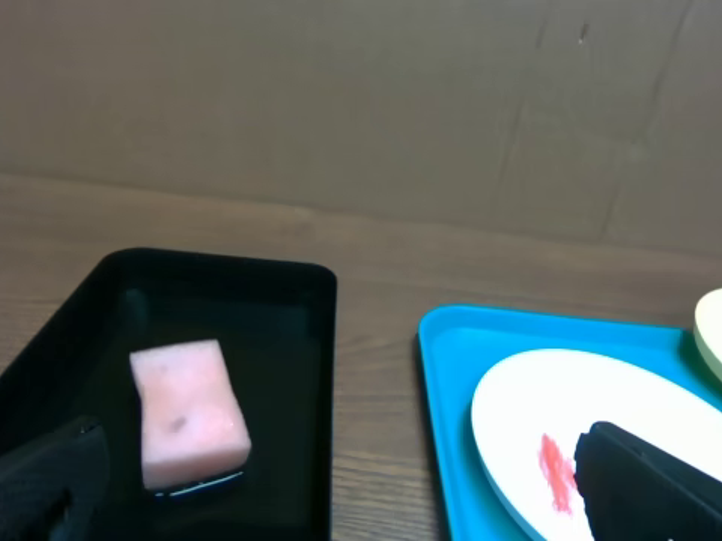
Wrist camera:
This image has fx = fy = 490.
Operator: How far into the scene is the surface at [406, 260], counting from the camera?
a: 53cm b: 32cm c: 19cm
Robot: a
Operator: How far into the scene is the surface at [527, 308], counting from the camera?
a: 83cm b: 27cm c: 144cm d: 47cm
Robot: d
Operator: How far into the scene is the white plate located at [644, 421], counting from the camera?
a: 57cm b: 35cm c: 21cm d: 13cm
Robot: b
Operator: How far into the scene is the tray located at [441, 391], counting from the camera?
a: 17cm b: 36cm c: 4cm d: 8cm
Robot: b
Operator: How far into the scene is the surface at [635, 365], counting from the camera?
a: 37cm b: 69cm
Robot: a
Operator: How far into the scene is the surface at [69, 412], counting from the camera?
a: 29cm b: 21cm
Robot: a
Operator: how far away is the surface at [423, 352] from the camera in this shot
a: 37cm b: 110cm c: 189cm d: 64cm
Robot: a
